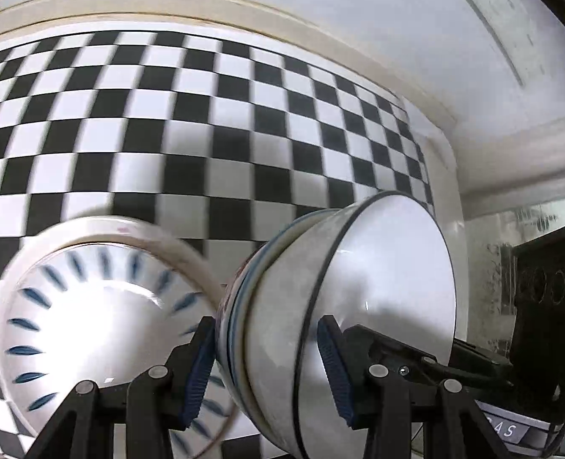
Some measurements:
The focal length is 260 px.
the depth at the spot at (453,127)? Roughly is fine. About 49 centimetres.
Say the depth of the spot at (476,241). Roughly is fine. It's 52 centimetres away.
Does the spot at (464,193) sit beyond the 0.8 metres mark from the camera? No
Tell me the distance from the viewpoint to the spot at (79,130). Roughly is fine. Depth: 18 centimetres.
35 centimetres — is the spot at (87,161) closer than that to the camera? Yes
